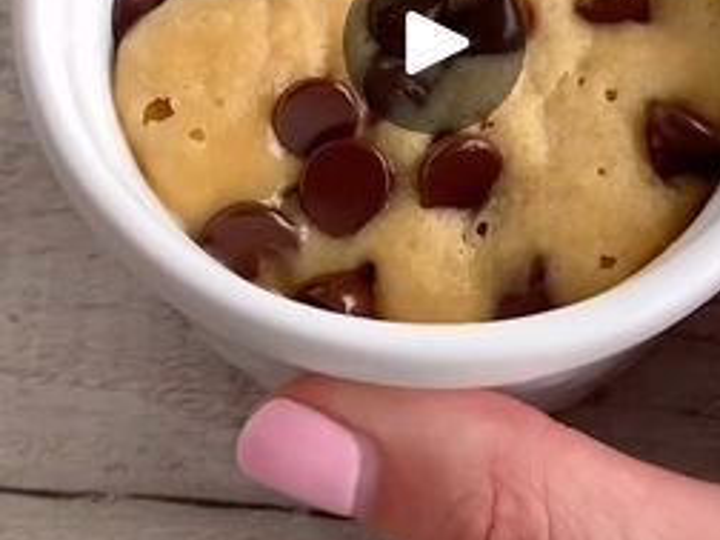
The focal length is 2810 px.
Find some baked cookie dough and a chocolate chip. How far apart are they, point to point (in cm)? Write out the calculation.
Baked cookie dough: at (378, 178), depth ≈ 30.4 cm
Chocolate chip: at (247, 235), depth ≈ 30.1 cm
Offset across the image ≈ 1.5 cm
Depth offset = 30.4 - 30.1 = 0.3 cm
Distance = sqrt(offset across the image^2 + depth offset^2) = sqrt(1.5^2 + 0.3^2) = 1.5 cm
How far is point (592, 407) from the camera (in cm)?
33.4
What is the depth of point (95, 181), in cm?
29.2
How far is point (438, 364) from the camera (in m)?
0.29
